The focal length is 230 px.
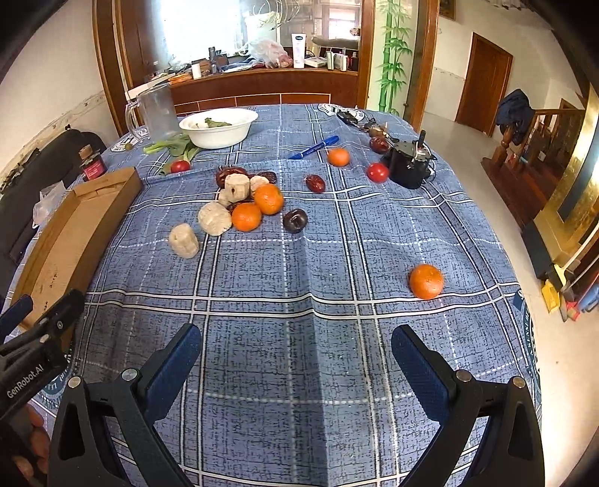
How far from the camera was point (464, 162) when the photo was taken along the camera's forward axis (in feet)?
6.523

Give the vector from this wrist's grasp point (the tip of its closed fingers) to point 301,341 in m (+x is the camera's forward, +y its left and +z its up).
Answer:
(0.046, -0.004, -0.030)

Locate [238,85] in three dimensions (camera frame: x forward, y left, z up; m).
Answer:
(0.736, 0.239, 0.720)

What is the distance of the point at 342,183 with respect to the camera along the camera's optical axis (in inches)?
11.38

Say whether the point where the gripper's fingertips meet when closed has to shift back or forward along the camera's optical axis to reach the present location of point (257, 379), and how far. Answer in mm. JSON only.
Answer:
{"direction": "forward", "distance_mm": 28}

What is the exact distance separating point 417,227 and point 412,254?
35 mm

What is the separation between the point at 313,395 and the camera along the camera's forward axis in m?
0.148

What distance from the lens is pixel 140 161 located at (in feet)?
1.273

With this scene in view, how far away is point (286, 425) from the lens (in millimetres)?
135

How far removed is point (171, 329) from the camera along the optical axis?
18.1 centimetres

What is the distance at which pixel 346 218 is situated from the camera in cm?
26.0

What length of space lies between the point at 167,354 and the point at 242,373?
0.099 meters

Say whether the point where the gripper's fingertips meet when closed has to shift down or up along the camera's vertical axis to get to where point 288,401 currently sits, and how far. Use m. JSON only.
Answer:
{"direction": "down", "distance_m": 0.069}

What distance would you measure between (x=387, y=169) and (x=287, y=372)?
11.46 inches

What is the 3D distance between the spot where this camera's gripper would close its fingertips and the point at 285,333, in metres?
0.058

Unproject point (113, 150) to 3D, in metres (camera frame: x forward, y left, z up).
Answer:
(0.446, 0.520, 0.307)

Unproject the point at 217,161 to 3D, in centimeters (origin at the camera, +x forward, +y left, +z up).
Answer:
(34.6, 13.2, 16.3)

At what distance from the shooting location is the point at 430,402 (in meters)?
0.062

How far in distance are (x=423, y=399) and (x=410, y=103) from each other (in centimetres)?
111.9

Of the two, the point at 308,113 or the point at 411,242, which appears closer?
the point at 411,242

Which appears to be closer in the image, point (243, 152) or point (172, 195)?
point (172, 195)

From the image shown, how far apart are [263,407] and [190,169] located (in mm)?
365

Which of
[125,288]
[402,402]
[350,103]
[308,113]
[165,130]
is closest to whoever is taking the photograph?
[402,402]

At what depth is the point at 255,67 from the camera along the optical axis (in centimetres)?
72.3

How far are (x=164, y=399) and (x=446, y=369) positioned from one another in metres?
0.105

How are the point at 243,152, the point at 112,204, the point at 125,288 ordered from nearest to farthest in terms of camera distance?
the point at 125,288 → the point at 112,204 → the point at 243,152

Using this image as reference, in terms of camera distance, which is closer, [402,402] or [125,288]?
[402,402]
